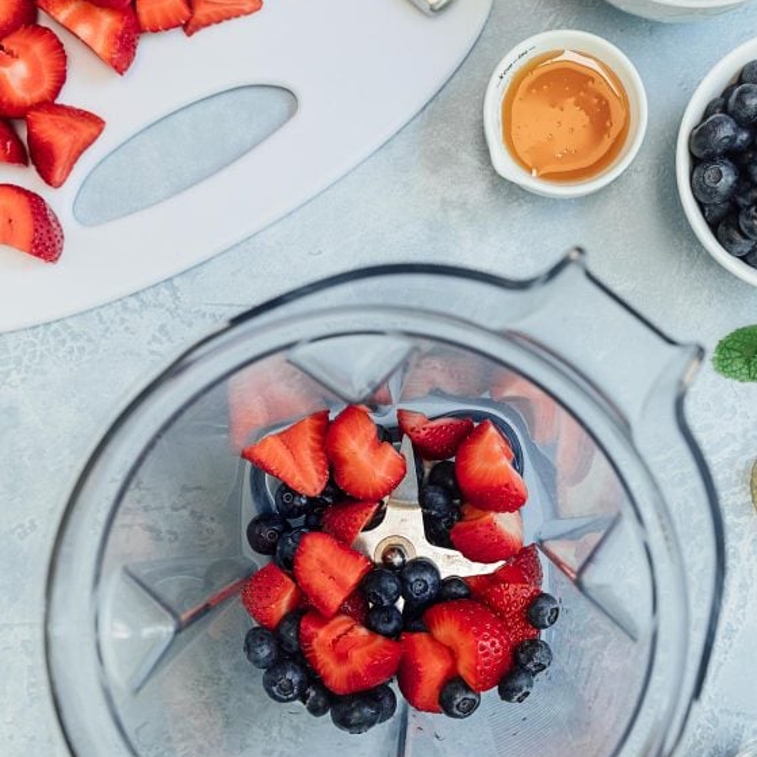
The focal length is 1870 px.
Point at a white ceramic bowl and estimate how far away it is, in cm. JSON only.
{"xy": [509, 75], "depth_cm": 70.1}
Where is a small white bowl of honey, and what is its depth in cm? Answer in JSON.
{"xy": [564, 114], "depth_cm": 70.9}
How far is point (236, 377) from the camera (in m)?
0.66
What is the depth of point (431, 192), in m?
0.72
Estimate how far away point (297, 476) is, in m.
0.67
